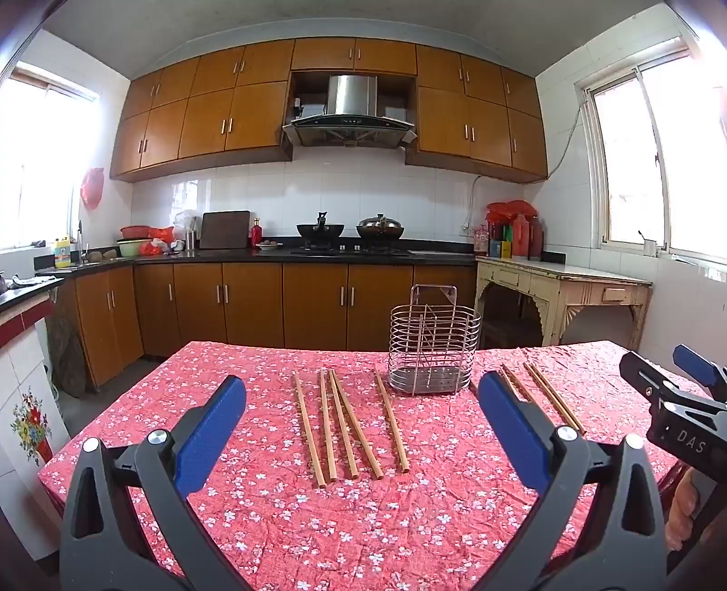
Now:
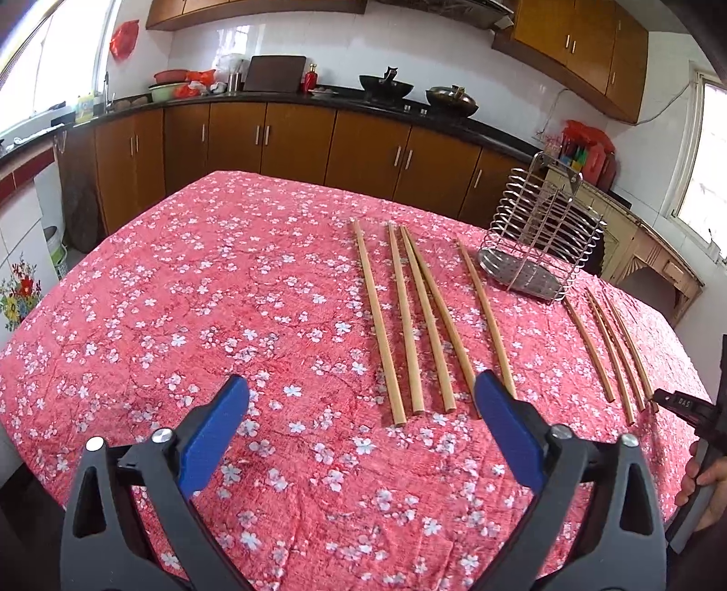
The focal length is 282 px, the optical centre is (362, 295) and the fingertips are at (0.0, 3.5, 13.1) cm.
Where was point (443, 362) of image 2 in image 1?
[351, 452]
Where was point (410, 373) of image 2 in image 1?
[328, 461]
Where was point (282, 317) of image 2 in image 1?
[252, 440]
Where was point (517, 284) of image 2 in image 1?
[421, 389]
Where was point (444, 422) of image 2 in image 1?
[352, 483]
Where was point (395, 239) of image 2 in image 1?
[324, 382]
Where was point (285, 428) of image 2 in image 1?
[257, 493]
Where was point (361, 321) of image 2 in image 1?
[299, 438]
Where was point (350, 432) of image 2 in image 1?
[293, 492]
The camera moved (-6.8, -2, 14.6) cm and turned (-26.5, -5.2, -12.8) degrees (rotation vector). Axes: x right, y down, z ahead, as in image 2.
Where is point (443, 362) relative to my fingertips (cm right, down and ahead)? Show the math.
In image 1: (351, 452)
Lens distortion: too large to triangulate
Depth by eye: about 19.6 cm
Right of the camera: about 5.9 cm
Down from the camera: about 4.8 cm
Offset = (right, down, depth) - fingertips = (5.9, 4.8, 19.6) - (0.0, 3.5, 13.1) = (5.9, 1.3, 6.5) cm
Between the fingers? no
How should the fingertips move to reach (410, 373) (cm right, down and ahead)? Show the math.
In image 1: (328, 461)
Lens distortion: too large to triangulate
Depth by eye: about 18.6 cm
Right of the camera: about 3.2 cm
Down from the camera: about 5.3 cm
Offset = (right, down, depth) - fingertips = (3.2, 5.3, 18.6) - (0.0, 3.5, 13.1) = (3.2, 1.8, 5.5) cm
Between the fingers? no
